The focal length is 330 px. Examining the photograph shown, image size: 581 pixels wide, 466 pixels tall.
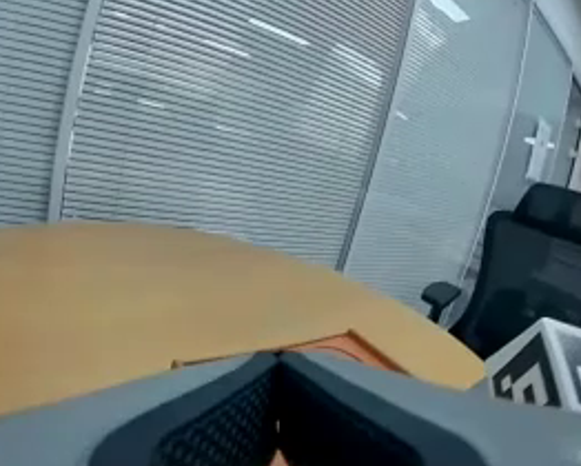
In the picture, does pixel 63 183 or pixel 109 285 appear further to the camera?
pixel 63 183

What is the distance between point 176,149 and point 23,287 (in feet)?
1.972

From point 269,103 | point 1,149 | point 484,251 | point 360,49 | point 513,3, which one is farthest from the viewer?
point 513,3

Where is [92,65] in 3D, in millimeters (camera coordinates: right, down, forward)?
(-518, -423, 720)

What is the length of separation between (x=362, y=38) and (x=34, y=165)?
116.0 centimetres

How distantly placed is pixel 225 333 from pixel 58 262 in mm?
327

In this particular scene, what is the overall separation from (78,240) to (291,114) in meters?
0.754

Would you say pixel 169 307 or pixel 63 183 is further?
pixel 63 183

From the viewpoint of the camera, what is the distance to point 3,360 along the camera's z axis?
0.971ft

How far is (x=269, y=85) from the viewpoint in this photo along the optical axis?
995 mm

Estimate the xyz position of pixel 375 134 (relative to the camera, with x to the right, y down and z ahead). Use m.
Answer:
(0.349, -0.397, 1.294)

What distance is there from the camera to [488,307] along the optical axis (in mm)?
1173

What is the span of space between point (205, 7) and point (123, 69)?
0.971 feet

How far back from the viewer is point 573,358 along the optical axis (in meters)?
0.151

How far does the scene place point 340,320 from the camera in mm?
642

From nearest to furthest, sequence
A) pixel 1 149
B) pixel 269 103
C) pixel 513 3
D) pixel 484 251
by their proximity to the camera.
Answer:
pixel 1 149
pixel 269 103
pixel 484 251
pixel 513 3

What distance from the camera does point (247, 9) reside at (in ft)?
2.834

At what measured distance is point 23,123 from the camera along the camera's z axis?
68.7cm

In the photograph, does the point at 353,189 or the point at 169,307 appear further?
the point at 353,189

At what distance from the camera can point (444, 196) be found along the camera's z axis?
1.696 meters

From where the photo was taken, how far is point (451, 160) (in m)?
1.623

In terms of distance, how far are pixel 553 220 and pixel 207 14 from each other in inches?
54.18

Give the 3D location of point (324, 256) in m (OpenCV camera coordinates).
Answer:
(0.141, 0.098, 1.383)
